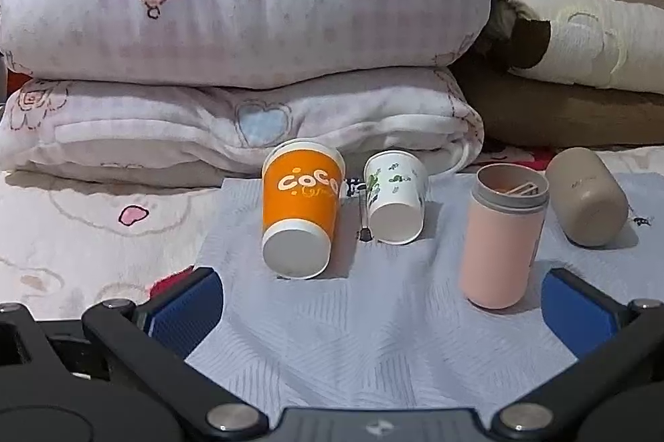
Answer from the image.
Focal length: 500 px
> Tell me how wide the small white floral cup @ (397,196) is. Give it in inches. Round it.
Around 2 inches
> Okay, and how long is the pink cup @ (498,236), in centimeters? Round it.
Around 12 centimeters
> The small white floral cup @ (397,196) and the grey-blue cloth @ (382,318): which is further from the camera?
The small white floral cup
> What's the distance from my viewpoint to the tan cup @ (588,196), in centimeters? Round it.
Around 46 centimeters
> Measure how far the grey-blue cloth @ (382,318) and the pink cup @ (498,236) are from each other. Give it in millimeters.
Around 113 millimeters
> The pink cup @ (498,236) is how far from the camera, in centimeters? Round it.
Around 36 centimeters
